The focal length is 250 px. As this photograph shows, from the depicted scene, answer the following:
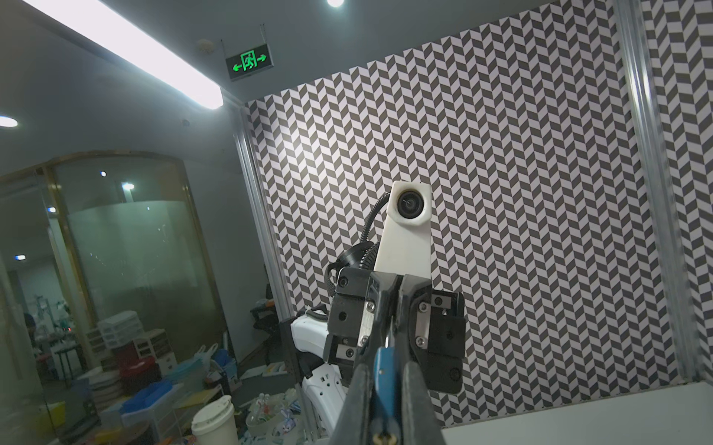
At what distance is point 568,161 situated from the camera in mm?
611

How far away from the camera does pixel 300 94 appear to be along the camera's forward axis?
2.177ft

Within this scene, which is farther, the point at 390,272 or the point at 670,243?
the point at 670,243

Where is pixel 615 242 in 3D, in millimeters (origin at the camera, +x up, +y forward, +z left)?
(-13, 615, -576)

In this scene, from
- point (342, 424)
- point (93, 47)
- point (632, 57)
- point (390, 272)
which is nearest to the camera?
point (342, 424)

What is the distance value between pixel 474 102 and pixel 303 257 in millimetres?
588

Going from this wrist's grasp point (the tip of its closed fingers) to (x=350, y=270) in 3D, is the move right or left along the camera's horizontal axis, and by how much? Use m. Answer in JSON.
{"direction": "left", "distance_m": 0.023}

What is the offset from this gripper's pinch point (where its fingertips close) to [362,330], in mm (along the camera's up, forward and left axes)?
(-11, 75, 13)

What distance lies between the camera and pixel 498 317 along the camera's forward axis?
65.3cm

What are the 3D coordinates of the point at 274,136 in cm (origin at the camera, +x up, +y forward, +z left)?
(25.5, 67.8, 29.8)

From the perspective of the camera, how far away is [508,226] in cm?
63.5

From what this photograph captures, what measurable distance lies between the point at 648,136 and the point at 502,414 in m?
0.742

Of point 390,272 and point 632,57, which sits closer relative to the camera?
point 390,272

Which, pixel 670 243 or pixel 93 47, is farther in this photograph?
pixel 670 243

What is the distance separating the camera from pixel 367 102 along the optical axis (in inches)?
25.51

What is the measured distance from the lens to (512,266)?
0.641 metres

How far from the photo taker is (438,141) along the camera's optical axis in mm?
637

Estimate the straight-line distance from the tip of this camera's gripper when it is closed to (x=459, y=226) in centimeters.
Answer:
59.1

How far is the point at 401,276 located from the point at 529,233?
1.908ft

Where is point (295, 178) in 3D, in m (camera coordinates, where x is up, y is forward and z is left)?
(0.146, 0.680, 0.239)

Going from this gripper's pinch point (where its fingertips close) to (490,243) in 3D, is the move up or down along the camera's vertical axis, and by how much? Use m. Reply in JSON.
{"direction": "up", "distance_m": 0.033}

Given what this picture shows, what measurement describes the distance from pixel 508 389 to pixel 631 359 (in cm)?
31.6

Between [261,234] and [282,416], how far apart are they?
534 millimetres

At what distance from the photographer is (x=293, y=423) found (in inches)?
27.94

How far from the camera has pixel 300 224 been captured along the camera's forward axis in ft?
2.255

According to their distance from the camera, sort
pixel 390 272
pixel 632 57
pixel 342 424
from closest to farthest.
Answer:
1. pixel 342 424
2. pixel 390 272
3. pixel 632 57

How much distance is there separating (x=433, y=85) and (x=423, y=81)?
0.027 meters
